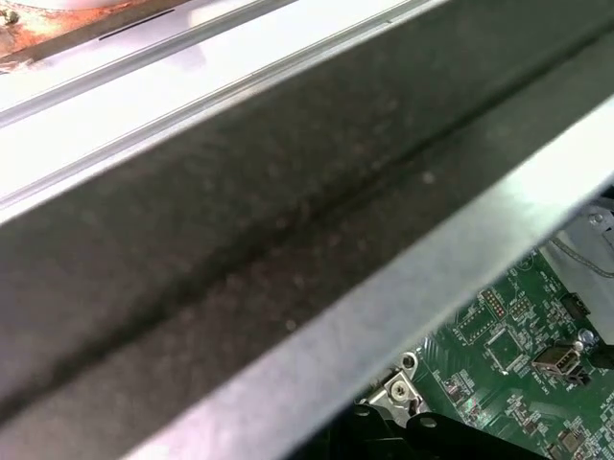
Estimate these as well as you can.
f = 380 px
please estimate depth for the point at (553, 409)
Answer: About 0.183 metres
Which is further off, the point at (510, 376) or the point at (245, 34)?
Answer: The point at (245, 34)
How far back from the lens is the point at (336, 43)?
Answer: About 0.229 metres
How far away does the point at (94, 101) sit from the point where this was shot?
Answer: About 0.193 metres
Depth reading at the point at (144, 125)?
Answer: About 0.196 metres
Need depth of the point at (494, 317) from the camera.
Answer: About 0.188 metres
